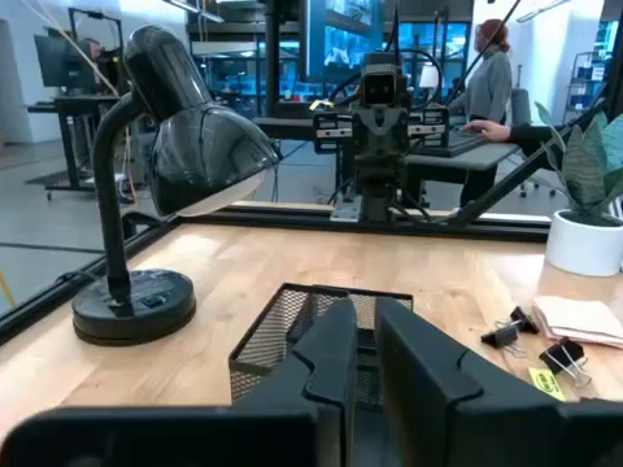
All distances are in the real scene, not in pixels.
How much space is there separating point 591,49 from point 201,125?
4.623m

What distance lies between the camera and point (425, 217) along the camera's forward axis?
0.761m

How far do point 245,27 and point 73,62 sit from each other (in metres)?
1.936

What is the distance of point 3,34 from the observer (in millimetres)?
5019

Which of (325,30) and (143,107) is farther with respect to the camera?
(325,30)

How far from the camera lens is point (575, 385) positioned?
1.186 ft

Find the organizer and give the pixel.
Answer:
(273,331)

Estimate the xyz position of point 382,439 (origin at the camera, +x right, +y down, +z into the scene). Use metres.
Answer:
(0.051, 0.148, 0.299)

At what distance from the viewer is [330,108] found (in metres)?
0.626

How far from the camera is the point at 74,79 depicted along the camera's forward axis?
3.430 metres

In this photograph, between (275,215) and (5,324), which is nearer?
(5,324)

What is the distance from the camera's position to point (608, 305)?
1.643 feet

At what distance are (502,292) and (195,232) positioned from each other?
0.502 metres

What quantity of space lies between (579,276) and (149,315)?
1.845 feet

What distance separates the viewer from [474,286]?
55.0 centimetres

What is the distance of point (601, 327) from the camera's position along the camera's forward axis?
42.6 centimetres

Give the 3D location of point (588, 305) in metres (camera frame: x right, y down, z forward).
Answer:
(0.319, 0.083, 0.471)

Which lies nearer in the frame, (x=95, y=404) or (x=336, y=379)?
(x=336, y=379)
